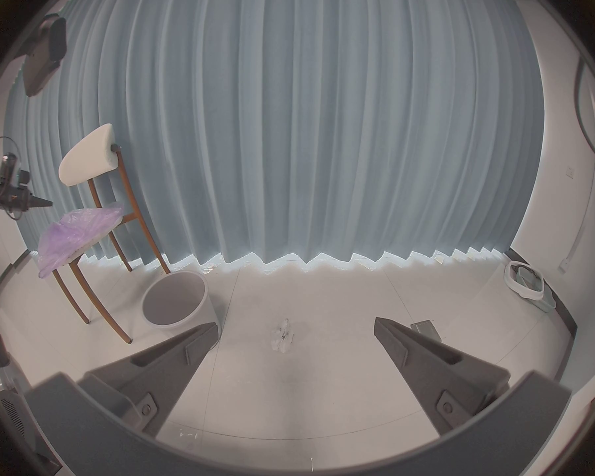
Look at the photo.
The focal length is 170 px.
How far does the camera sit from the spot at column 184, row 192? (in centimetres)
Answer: Estimated at 66 cm.
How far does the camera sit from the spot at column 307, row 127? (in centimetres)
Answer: Estimated at 58 cm.
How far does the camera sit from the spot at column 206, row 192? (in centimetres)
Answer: Estimated at 73 cm.
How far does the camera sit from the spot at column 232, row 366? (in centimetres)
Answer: Estimated at 46 cm.
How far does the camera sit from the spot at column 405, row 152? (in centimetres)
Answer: Estimated at 59 cm.
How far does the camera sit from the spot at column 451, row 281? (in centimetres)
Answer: Estimated at 72 cm.
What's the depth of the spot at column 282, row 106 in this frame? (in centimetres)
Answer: Approximately 54 cm.
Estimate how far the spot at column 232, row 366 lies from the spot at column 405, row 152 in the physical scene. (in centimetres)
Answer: It's about 104 cm.
